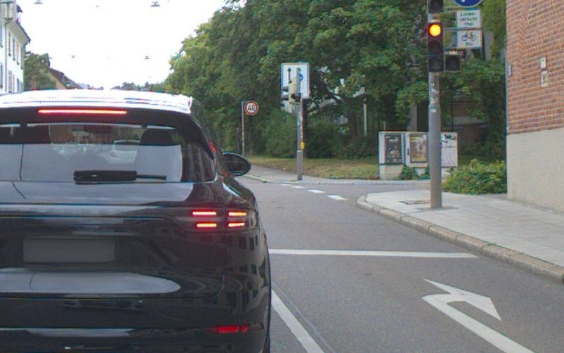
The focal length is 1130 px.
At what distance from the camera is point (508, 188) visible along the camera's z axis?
2313cm

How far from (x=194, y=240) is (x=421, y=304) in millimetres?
5028

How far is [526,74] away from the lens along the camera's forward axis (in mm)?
19587

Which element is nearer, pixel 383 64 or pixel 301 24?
pixel 383 64

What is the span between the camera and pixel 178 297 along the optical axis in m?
5.31

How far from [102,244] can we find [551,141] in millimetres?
14294

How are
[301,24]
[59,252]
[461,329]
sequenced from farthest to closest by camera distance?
[301,24] > [461,329] > [59,252]

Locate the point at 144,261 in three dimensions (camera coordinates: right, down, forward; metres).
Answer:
(-0.64, 0.38, 5.22)

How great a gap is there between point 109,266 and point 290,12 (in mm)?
39734

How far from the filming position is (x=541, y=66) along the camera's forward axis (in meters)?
18.9

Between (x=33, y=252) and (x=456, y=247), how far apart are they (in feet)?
35.2

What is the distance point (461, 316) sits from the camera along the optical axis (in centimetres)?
944

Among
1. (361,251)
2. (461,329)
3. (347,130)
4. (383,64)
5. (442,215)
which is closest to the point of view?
(461,329)

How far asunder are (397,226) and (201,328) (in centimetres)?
1289

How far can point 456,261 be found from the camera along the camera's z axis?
1337 cm

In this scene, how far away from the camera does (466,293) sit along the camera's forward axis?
10.8 m

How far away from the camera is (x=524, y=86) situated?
19.8 m

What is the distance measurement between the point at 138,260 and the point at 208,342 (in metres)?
0.48

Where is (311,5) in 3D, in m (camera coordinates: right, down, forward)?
(1.11, -6.25, 43.49)

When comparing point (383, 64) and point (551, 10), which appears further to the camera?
point (383, 64)

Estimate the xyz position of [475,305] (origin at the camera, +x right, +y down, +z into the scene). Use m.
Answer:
(1.66, 1.06, 10.12)

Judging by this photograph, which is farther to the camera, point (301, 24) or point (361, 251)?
point (301, 24)

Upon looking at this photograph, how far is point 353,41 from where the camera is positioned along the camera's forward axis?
42076 mm
